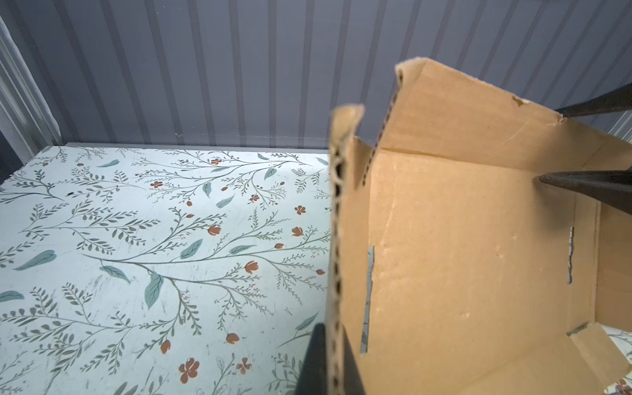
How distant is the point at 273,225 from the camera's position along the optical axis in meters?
0.363

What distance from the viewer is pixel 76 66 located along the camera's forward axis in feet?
1.359

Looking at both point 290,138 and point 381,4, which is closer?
point 381,4

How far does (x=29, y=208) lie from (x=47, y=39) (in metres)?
0.231

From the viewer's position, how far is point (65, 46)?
397 mm

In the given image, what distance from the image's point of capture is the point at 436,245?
0.162 metres

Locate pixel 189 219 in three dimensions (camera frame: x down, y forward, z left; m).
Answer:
(0.026, 0.358, 0.165)

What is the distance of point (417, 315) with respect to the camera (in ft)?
0.513

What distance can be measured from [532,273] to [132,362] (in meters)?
0.341

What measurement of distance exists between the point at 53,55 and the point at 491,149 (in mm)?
579

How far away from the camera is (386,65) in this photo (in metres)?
0.460

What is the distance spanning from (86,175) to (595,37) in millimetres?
896

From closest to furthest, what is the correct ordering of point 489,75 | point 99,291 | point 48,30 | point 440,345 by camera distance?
point 440,345 → point 99,291 → point 48,30 → point 489,75

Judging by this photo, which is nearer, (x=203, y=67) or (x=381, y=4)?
(x=381, y=4)

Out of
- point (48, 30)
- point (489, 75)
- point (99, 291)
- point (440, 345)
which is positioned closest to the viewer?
point (440, 345)

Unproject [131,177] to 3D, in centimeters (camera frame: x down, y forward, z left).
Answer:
(-2.8, 40.4, 27.0)

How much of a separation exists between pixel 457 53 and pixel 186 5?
44.8 centimetres

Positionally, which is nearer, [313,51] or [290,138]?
[313,51]

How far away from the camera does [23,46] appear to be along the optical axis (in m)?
0.392

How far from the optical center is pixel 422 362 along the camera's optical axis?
15.9 cm

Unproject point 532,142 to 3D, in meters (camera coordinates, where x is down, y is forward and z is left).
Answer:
(-0.035, 0.174, -0.149)

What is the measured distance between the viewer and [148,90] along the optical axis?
0.447 metres

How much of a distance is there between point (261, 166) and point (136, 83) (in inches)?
9.25
